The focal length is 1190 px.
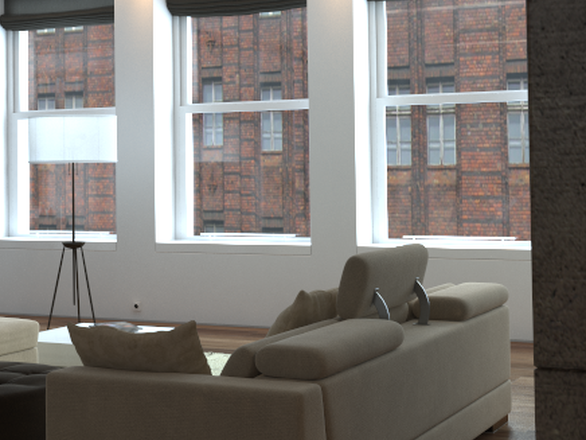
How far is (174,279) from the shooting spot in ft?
33.1

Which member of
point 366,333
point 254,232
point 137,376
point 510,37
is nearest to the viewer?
point 137,376

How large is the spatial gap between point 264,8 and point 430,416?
5599 mm

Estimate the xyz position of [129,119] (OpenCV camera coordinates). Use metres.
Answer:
(-1.41, -0.87, 10.21)

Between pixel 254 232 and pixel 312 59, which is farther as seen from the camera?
pixel 254 232

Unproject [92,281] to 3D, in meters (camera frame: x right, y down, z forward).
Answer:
(-1.76, 0.54, 10.44)

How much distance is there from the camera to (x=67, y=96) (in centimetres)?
1092

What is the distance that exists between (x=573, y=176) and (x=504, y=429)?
4.53 meters

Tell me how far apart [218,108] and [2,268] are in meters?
2.53

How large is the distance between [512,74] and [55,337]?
3.95 m

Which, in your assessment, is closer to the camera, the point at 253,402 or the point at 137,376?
the point at 253,402

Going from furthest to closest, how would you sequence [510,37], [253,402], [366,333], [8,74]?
[8,74], [510,37], [366,333], [253,402]

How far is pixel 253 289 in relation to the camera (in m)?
9.78

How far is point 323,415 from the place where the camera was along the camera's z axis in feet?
13.1

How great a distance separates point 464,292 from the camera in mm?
5683

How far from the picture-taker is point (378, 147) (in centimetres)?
960

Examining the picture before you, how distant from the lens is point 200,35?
10298 mm

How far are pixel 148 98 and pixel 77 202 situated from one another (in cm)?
138

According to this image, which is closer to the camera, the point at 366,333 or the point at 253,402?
the point at 253,402

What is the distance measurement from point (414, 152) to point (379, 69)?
0.74 meters

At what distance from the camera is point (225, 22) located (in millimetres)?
10194

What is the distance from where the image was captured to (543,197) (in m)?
1.64

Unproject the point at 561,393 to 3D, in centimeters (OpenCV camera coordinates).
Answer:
(36, 23, 164)
